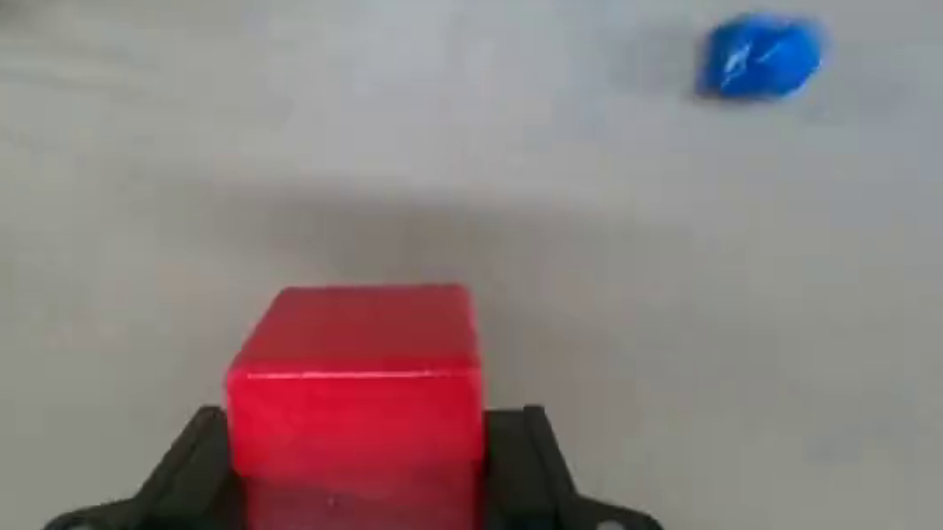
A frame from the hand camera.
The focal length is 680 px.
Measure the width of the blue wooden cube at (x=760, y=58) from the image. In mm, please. 37 millimeters
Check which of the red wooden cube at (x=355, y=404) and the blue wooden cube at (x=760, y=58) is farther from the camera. the blue wooden cube
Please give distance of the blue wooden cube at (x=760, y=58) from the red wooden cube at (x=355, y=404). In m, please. 0.247 meters
